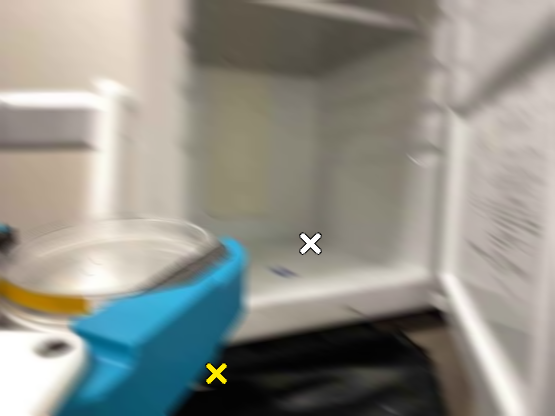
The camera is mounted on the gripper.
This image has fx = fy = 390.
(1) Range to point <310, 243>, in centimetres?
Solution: Looking through the camera, point <310, 243> is about 60cm away.
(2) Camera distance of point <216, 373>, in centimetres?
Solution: Seen from the camera, point <216, 373> lies at a depth of 35cm.
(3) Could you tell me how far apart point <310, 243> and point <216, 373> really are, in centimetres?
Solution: The real-world distance between point <310, 243> and point <216, 373> is approximately 29cm.
